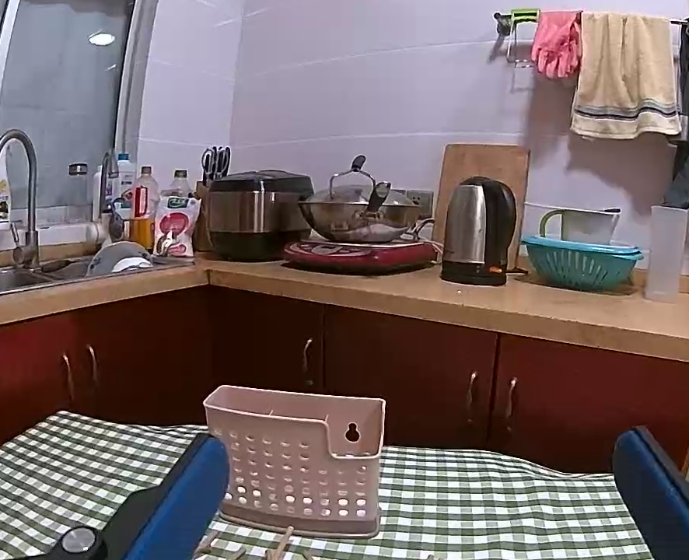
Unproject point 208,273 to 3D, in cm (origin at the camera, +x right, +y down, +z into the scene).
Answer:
(-33.8, -1.8, 115.5)

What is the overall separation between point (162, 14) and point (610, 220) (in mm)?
1648

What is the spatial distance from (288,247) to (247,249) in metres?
0.146

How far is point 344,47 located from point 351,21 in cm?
10.1

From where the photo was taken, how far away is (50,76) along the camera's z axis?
136.6 centimetres

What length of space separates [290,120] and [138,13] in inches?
30.82

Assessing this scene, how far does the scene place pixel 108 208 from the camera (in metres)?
1.370

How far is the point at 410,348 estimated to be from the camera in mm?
877

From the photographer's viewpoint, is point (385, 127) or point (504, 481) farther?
point (385, 127)

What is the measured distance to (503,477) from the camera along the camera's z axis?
0.581 metres

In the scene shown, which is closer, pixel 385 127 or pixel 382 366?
pixel 382 366

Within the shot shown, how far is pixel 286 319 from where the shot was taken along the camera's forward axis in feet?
3.410

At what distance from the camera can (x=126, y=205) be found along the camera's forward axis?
54.96 inches

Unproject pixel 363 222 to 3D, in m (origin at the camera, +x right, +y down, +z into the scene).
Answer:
(0.044, -0.136, 1.139)

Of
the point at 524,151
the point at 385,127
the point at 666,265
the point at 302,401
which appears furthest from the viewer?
the point at 385,127

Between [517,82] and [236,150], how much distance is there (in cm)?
113.1

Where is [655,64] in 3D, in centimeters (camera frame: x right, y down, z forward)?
(76.0, -56.6, 93.2)

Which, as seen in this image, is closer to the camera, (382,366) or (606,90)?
(382,366)

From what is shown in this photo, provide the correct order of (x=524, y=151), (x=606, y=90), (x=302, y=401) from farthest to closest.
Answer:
1. (x=524, y=151)
2. (x=606, y=90)
3. (x=302, y=401)

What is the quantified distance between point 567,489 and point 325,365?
572 millimetres

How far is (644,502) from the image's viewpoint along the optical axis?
8.5 centimetres

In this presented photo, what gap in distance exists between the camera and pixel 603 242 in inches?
39.29

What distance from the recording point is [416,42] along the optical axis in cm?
139.9
